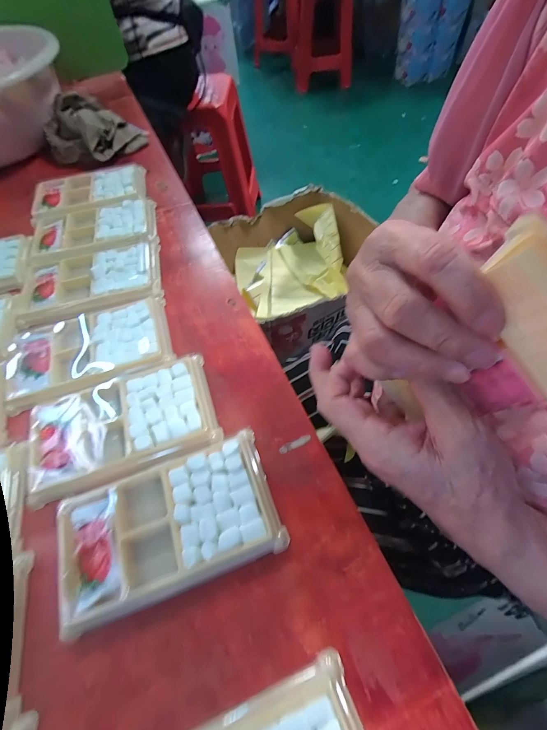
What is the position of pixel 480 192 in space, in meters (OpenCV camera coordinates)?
(0.143, -0.120, 0.222)

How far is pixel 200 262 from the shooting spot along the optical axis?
33.8 centimetres

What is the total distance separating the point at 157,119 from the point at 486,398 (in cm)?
110.5

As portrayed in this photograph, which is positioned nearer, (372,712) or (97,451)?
(372,712)

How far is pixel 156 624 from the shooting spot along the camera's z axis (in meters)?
0.186

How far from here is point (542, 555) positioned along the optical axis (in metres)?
0.154

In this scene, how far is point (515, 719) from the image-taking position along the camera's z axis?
13.32 inches

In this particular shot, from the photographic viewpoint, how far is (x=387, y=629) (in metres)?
0.178

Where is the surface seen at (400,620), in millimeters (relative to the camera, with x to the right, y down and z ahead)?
(71, 143, 180)

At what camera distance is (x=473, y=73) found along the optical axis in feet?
0.751

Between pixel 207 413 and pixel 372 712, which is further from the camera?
pixel 207 413

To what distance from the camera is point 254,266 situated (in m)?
1.122

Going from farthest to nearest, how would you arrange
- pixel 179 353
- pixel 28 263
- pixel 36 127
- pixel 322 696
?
pixel 36 127 → pixel 28 263 → pixel 179 353 → pixel 322 696

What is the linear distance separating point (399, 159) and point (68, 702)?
2.110 meters

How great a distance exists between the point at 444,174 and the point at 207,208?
1124mm

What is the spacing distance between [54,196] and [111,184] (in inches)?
2.71

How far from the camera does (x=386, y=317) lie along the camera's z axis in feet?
0.509

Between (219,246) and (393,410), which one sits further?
(219,246)

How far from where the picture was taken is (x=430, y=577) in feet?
1.138

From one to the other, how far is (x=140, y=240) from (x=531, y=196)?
336mm

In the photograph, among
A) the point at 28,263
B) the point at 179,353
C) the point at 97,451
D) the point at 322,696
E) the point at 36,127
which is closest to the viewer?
the point at 322,696

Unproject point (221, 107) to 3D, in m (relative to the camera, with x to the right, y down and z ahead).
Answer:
(-0.169, -0.836, 1.040)

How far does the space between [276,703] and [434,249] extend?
22.8 cm
